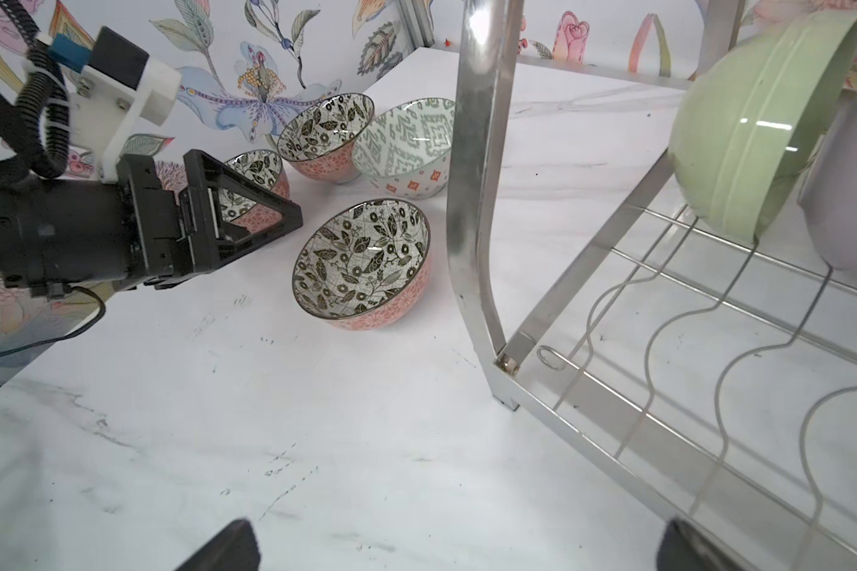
Question: In the picture, is moving to the green bowl at (753, 120) from the centre a move towards or away from the right edge?
Answer: towards

Question: Is the green bowl at (753, 120) less or more of a hazard to an arm working on the left side of the view than to one on the right?
Answer: less

